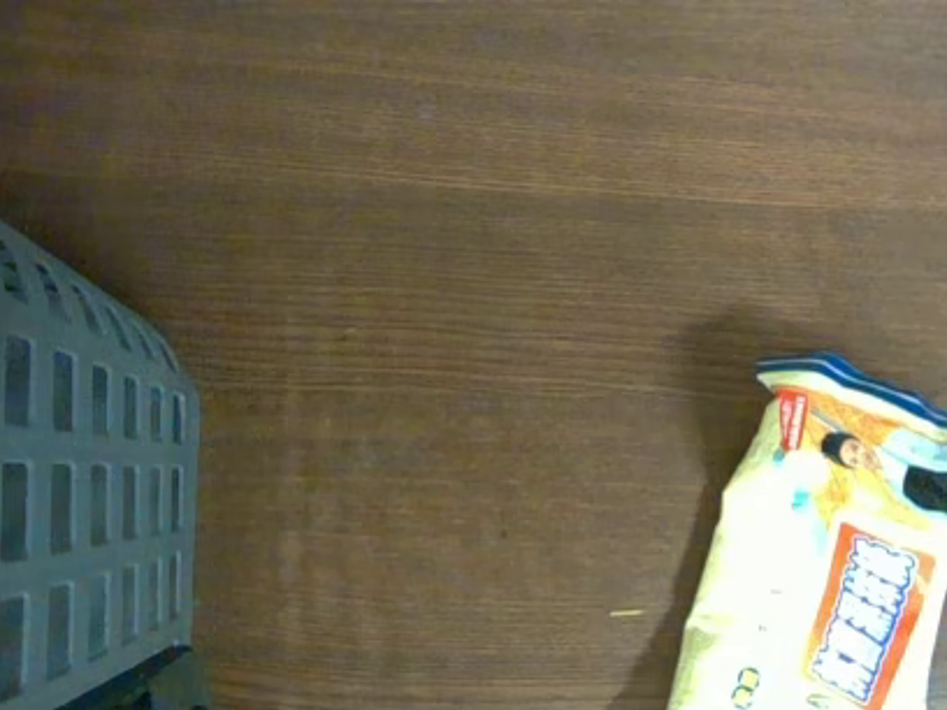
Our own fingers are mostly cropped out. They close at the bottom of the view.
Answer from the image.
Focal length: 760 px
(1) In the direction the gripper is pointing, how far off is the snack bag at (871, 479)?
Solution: ~8.7 inches.
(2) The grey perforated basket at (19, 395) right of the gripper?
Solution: No.
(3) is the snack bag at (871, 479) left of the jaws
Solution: No.
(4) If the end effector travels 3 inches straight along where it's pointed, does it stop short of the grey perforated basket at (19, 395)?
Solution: Yes.
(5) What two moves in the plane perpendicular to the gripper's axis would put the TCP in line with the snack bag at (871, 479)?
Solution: 5.0 inches to the right / 4.0 inches down.
